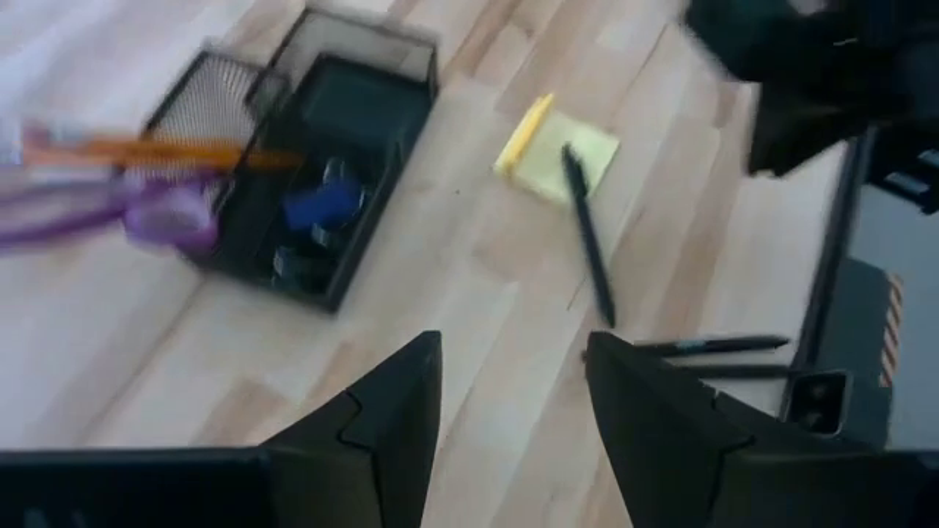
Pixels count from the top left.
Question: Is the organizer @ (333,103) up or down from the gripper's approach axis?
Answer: up

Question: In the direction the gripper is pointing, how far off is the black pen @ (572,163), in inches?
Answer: around 11.1 in

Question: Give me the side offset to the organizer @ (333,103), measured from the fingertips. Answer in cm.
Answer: 12.2 cm left

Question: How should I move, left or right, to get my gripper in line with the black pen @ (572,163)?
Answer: right

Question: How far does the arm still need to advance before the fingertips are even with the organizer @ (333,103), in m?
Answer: around 0.301 m

